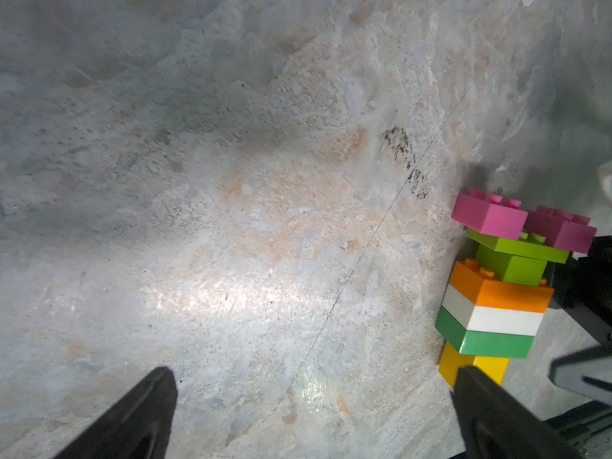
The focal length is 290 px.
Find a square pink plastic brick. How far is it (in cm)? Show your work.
Pixel: (492, 214)
Edges: (484, 233), (495, 194)
Size in the image = √((495 - 484)² + (233 - 194)²) = 41 px
Real size ≈ 2.7 cm
Depth = focal length · real size / size in the image = 290 · 2.7 / 41 = 19.1 cm
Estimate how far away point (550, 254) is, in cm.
21.7
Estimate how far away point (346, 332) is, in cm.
20.4
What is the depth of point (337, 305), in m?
0.194
